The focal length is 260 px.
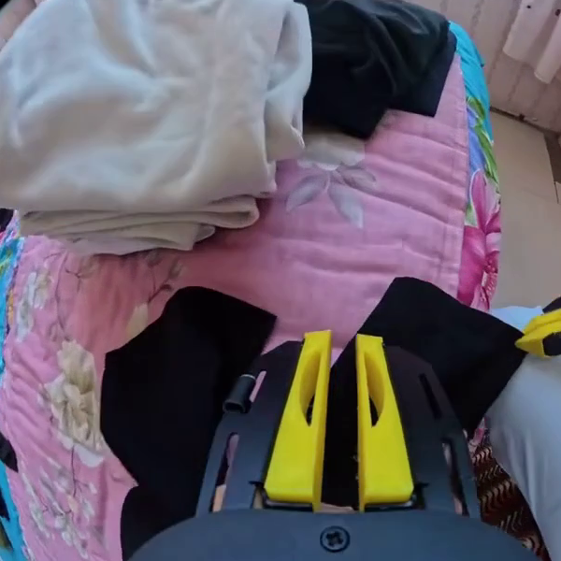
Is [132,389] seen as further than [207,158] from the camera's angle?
Yes

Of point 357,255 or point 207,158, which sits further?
point 357,255

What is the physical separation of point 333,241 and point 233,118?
6.59 inches

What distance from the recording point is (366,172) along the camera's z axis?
324 millimetres

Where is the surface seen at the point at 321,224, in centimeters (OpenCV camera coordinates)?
(4.6, -6.6, 30.8)

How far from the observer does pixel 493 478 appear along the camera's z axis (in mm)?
333

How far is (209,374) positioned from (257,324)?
0.236 feet

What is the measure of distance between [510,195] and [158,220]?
4.662 ft

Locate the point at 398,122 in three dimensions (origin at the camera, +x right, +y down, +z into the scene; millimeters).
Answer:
(162, -252, 344)

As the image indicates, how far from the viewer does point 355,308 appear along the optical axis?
0.265 meters

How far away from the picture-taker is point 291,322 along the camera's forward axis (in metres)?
0.278

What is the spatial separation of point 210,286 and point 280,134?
0.610ft

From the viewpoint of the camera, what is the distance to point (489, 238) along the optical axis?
0.304 metres

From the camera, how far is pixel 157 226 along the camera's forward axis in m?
0.269

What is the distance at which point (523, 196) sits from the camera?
910 mm

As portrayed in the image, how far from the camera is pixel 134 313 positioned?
1.135ft

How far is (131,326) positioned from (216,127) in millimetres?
275

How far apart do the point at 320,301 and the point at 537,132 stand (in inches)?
76.24

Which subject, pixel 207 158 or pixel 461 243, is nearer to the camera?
pixel 207 158

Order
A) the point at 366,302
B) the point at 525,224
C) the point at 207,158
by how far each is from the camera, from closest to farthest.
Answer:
the point at 207,158 → the point at 366,302 → the point at 525,224

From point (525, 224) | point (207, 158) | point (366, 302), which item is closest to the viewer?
point (207, 158)

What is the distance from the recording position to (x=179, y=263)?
34.2 centimetres

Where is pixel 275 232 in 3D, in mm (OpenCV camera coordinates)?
(-7, -57, 319)
